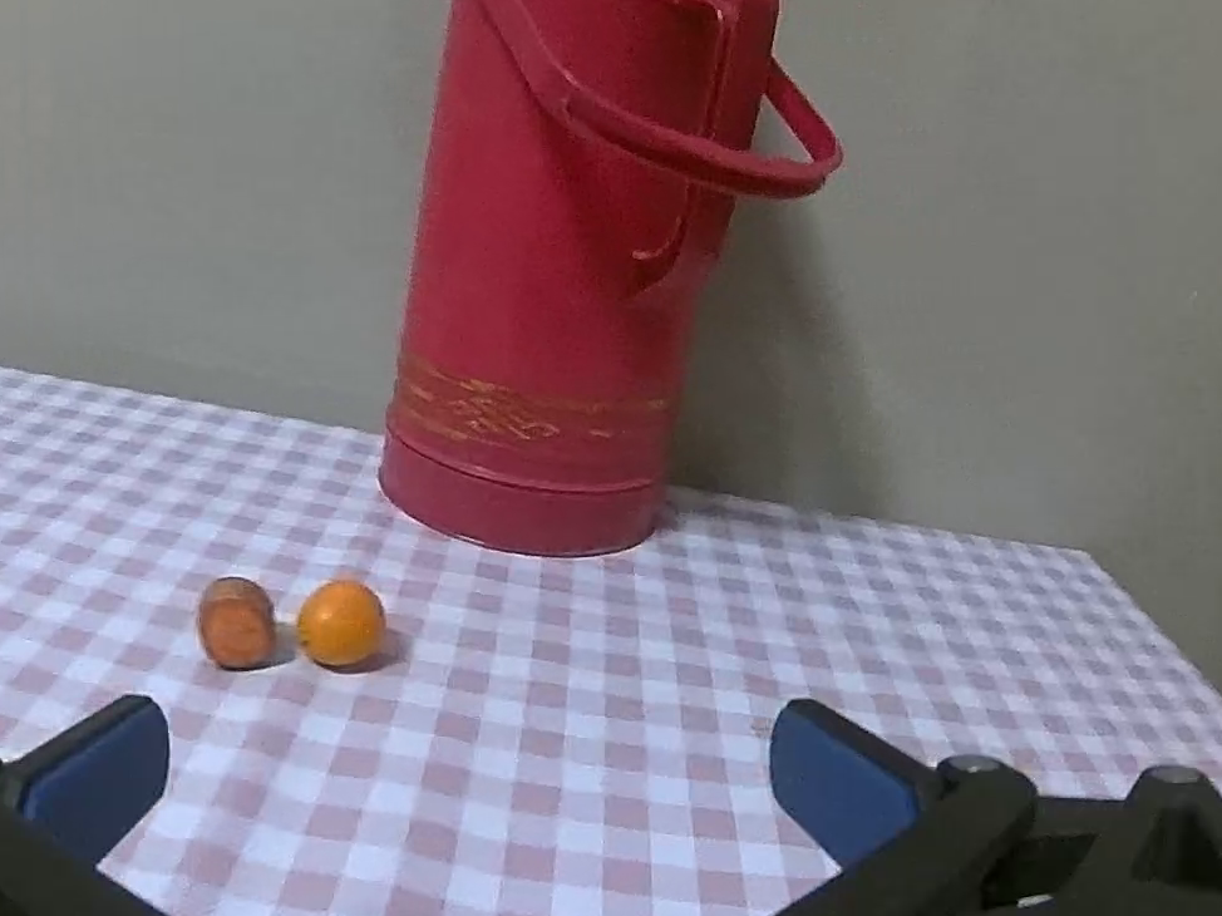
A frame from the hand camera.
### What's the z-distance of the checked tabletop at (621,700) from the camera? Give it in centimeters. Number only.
35

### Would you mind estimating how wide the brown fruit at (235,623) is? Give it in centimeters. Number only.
3

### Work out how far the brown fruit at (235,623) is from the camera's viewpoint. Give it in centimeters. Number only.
32

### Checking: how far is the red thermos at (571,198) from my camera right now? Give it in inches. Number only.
15

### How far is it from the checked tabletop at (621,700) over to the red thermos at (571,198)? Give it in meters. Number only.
0.21

